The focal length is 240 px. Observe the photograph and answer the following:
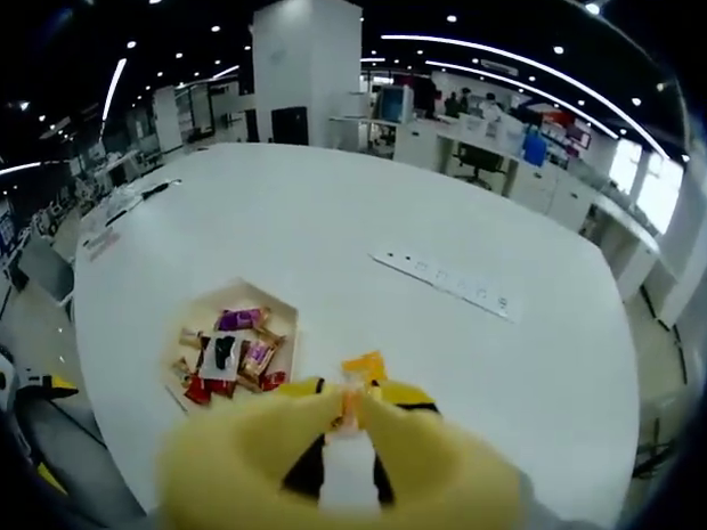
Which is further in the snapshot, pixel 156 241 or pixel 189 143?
pixel 189 143

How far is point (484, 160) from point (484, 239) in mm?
2607

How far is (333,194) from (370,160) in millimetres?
398

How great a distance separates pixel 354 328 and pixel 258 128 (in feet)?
11.190

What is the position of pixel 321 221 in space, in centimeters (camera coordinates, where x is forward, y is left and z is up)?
(53.5, 7.4, 9.9)

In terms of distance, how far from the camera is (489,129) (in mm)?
1631

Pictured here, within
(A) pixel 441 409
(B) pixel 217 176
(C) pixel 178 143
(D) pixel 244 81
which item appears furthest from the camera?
(C) pixel 178 143

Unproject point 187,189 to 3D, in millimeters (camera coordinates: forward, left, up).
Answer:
(742, 646, 300)

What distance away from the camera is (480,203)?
2.212 ft

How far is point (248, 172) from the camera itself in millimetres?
827

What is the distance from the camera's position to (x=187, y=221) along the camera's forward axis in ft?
1.792

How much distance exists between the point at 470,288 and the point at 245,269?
407 mm

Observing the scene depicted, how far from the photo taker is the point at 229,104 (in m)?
4.228

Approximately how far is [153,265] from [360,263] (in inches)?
18.53

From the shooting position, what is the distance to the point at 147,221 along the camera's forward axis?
0.563m

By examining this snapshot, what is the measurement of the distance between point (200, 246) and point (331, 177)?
0.474m

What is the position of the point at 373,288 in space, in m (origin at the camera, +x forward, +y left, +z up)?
(0.384, -0.032, -0.039)

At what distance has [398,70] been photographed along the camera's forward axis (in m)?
4.277

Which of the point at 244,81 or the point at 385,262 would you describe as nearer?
the point at 385,262

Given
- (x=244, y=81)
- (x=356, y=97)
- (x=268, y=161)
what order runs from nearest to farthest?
(x=268, y=161) < (x=356, y=97) < (x=244, y=81)

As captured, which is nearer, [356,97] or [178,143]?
[356,97]

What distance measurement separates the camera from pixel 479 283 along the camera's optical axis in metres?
0.400

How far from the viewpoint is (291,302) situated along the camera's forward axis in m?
0.356
